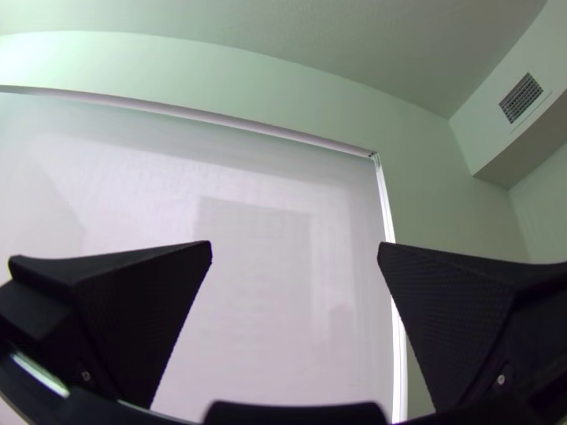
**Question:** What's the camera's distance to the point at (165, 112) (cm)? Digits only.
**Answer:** 70.8

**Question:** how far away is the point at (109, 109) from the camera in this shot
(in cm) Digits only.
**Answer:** 65.8

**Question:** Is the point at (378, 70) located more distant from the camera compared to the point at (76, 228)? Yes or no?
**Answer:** yes

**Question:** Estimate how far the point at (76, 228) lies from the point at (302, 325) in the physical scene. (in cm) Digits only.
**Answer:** 57.4

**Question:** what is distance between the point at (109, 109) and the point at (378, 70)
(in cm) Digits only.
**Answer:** 108.4

